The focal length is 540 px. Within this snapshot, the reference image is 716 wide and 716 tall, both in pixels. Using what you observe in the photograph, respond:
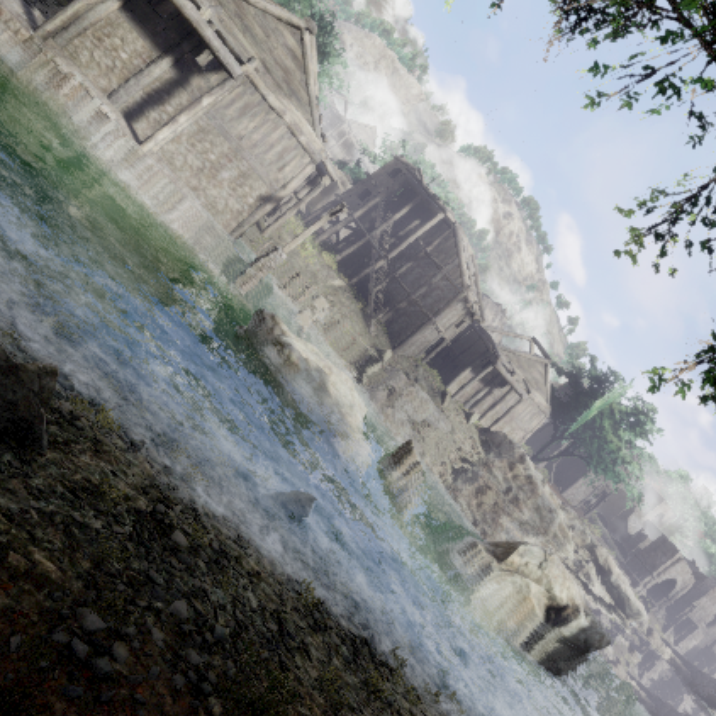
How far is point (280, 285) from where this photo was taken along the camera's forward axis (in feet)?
96.2

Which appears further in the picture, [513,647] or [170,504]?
[513,647]

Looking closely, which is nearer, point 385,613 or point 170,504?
point 170,504

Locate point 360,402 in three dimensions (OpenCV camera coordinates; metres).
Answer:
(0.20, 1.72, 21.83)

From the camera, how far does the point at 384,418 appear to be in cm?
2931

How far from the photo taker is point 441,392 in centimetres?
4054

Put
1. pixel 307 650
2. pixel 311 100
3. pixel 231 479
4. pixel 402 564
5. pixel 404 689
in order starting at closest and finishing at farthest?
pixel 307 650
pixel 404 689
pixel 231 479
pixel 402 564
pixel 311 100

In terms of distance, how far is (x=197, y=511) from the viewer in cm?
849

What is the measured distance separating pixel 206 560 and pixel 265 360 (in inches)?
432

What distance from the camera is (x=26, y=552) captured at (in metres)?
4.99

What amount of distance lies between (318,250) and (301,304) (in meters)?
8.70

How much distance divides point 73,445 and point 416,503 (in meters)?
15.7

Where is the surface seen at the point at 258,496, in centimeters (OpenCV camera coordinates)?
(-194, 276, 1157)

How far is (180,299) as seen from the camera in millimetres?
17843

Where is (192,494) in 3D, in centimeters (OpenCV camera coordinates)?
(-249, 207, 892)

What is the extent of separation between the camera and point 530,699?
1725 cm

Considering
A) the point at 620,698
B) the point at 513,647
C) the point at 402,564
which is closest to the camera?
the point at 402,564

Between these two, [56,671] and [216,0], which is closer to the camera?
[56,671]

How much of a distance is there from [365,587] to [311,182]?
85.0 ft

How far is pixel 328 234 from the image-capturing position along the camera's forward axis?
132ft

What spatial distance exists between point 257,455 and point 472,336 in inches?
1440

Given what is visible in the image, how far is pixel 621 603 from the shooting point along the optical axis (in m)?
43.9

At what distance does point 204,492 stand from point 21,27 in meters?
18.7
